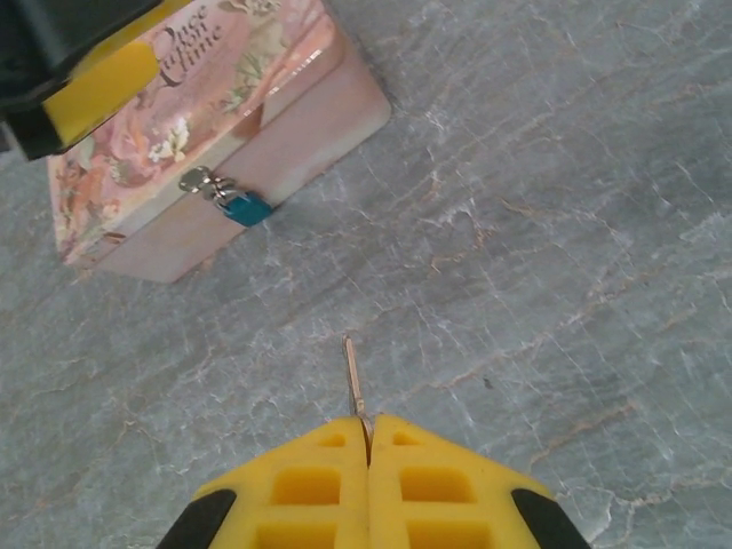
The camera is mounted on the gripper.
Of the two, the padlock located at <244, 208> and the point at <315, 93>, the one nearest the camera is the point at <315, 93>.
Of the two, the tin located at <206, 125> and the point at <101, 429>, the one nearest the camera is the tin located at <206, 125>.
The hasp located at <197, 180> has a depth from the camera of 27.8 centimeters.
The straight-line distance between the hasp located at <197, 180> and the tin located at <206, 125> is 3.4 centimeters.
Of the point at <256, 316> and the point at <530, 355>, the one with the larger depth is the point at <256, 316>.
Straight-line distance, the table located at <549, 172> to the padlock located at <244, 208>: 20.0 centimeters.
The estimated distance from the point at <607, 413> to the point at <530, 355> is 4.5 centimeters.
